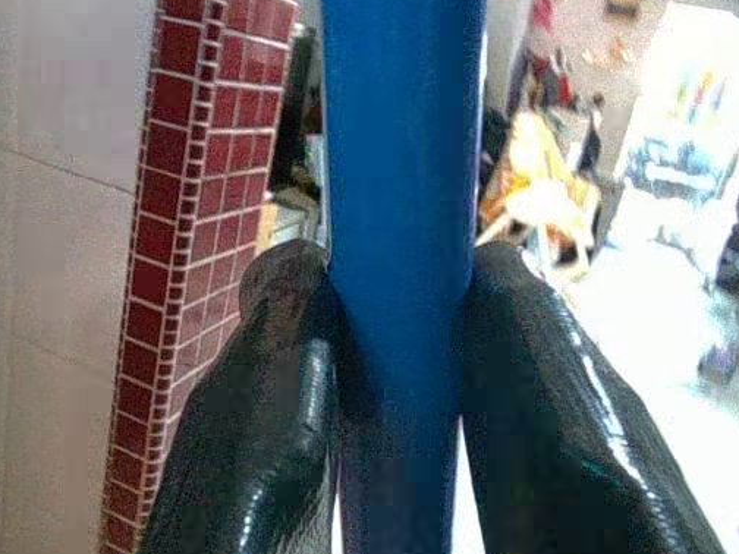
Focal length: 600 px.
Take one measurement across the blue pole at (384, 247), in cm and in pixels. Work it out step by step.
Physical size ~ 1.8 cm
Endpoints: (333, 247), (472, 247)
Apparent size = 472 - 333 = 139 px
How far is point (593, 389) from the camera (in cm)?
6.1
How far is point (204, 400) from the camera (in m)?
0.064
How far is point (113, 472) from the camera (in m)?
0.740
